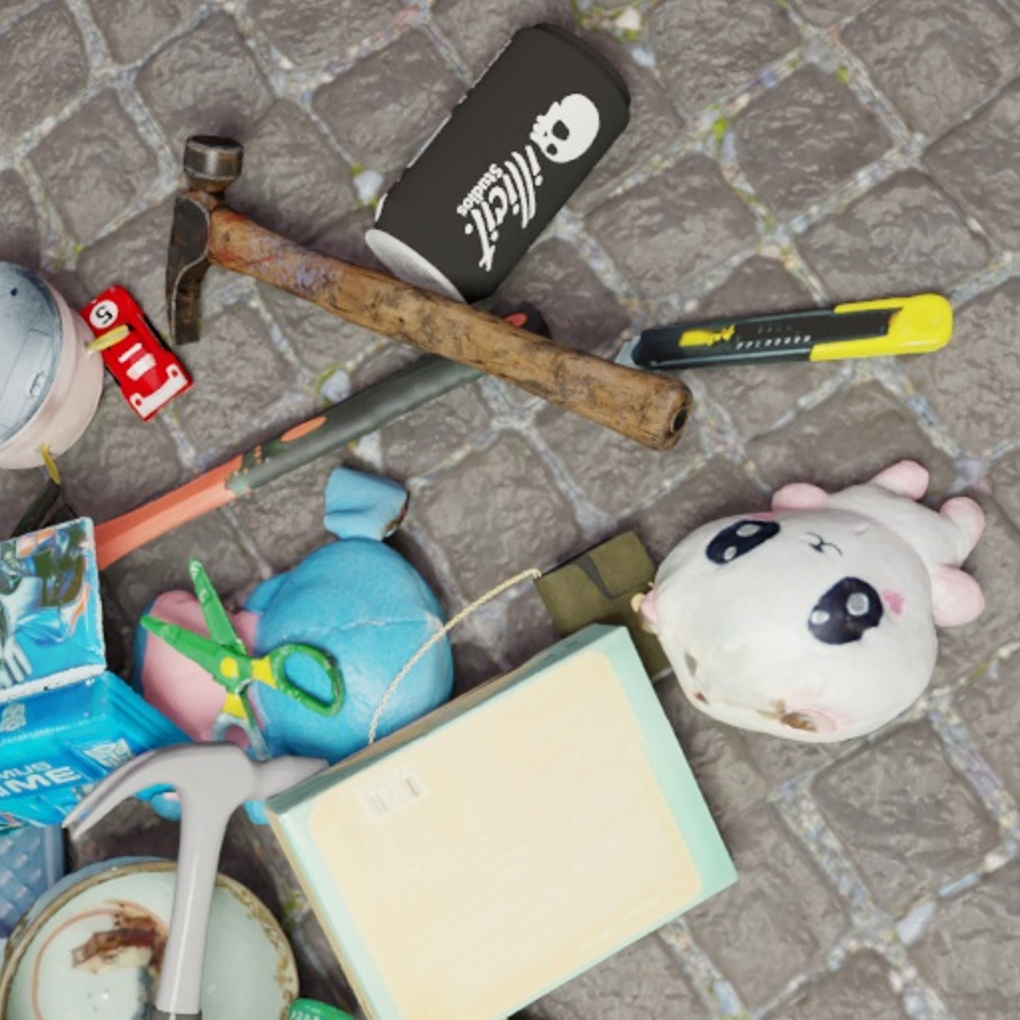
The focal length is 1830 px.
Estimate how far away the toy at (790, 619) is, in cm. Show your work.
Endpoints: (636, 603), (985, 603)
Real span ≈ 17.2 cm
Apparent span = 985 - 636 = 349 px
Distance = focal length · real span / apparent span = 1830 · 17.2 / 349 = 90.2 cm
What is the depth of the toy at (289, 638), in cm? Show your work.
Endpoints: (140, 622), (445, 625)
Real span ≈ 16.3 cm
Apparent span = √((445 - 140)² + (625 - 622)²) = 305 px
Distance = focal length · real span / apparent span = 1830 · 16.3 / 305 = 97.8 cm
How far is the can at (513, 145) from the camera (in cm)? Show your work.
Endpoints: (595, 48), (407, 281)
Real span ≈ 16.4 cm
Apparent span = √((595 - 407)² + (281 - 48)²) = 299 px
Distance = focal length · real span / apparent span = 1830 · 16.4 / 299 = 100.4 cm
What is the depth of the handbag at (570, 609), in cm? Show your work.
Endpoints: (425, 639), (666, 668)
Real span ≈ 12.2 cm
Apparent span = √((666 - 425)² + (668 - 639)²) = 243 px
Distance = focal length · real span / apparent span = 1830 · 12.2 / 243 = 91.9 cm
